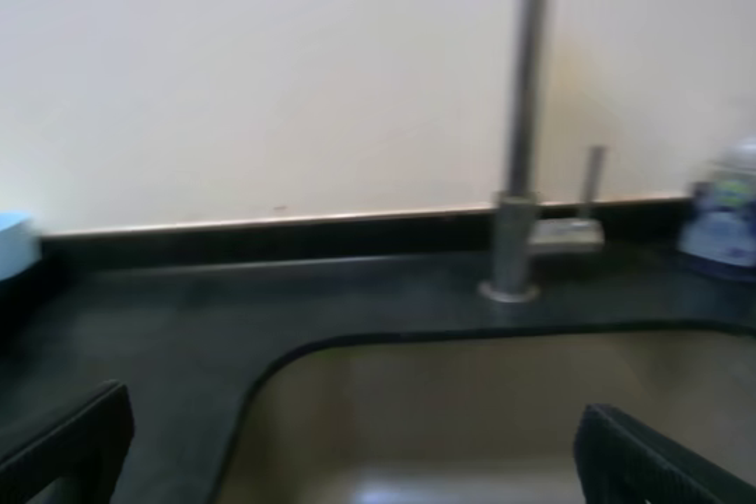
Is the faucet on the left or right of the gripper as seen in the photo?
right
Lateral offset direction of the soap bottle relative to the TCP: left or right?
right
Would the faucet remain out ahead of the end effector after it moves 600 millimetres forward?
no
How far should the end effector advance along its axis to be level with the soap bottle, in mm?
291
